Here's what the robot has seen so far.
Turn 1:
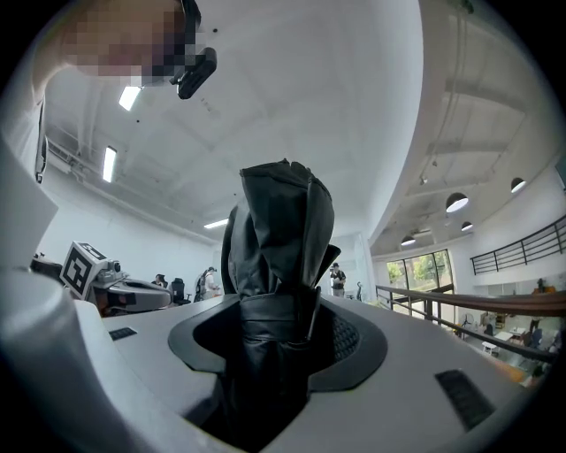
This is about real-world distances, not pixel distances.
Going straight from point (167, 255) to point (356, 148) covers 6.07 m.
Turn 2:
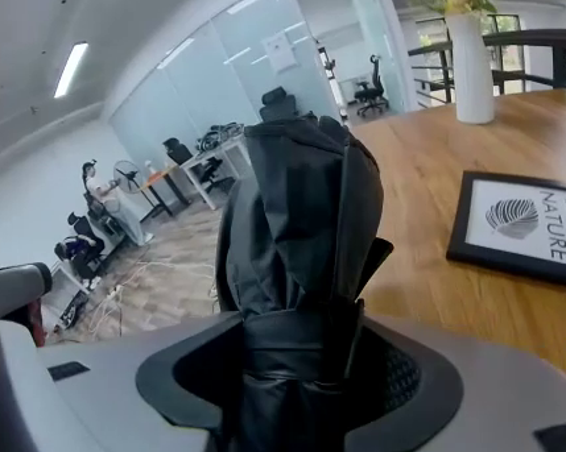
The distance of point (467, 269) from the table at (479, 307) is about 0.04 m.
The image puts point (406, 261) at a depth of 0.20 m.
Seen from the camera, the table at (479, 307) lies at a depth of 0.12 m.
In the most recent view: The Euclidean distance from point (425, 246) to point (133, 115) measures 4.74 m.
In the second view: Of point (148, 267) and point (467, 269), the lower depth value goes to point (467, 269).
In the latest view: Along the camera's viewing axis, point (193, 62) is 2.31 m out.
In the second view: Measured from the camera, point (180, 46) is 2.17 m away.
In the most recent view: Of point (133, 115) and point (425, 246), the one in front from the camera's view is point (425, 246).
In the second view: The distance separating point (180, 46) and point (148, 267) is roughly 3.17 m.
